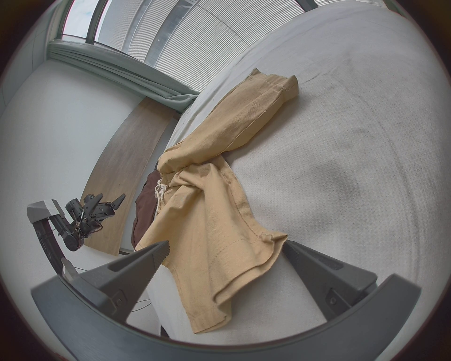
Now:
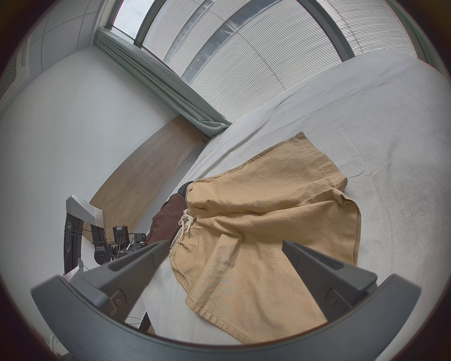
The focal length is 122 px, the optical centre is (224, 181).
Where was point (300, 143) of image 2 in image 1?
[254, 77]
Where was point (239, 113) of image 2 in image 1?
[206, 81]
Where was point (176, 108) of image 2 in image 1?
[140, 91]
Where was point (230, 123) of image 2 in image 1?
[199, 92]
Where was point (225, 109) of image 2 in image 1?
[191, 79]
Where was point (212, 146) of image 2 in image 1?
[182, 118]
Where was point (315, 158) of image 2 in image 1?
[265, 80]
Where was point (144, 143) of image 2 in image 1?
[115, 134]
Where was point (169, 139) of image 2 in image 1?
[139, 123]
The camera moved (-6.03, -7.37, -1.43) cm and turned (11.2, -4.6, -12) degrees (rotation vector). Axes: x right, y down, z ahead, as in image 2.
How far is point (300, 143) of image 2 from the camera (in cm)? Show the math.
Match in image 1: (254, 77)
Lens distortion: too large to triangulate
Depth ≈ 26.9 cm
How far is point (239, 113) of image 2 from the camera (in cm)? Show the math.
Match in image 1: (206, 81)
Lens distortion: too large to triangulate
Depth ≈ 114.0 cm
